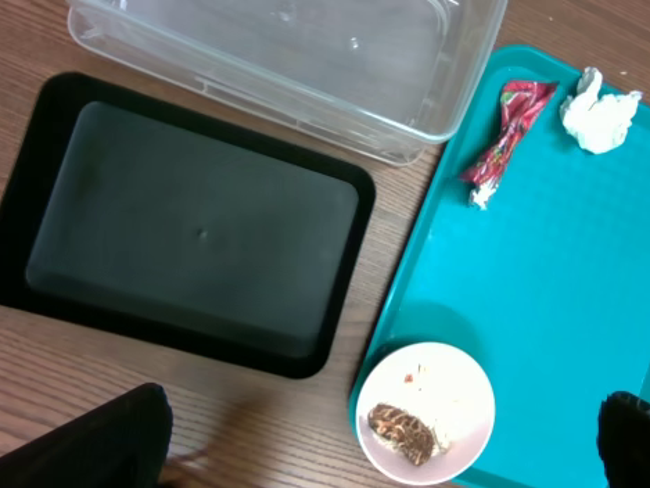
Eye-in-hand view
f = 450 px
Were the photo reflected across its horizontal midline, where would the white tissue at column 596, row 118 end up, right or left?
Right

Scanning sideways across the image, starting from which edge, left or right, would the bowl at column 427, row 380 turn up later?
Left

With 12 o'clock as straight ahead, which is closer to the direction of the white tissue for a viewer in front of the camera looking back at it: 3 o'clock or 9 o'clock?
9 o'clock

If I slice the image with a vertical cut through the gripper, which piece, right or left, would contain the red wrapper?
Right

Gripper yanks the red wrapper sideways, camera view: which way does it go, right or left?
Left

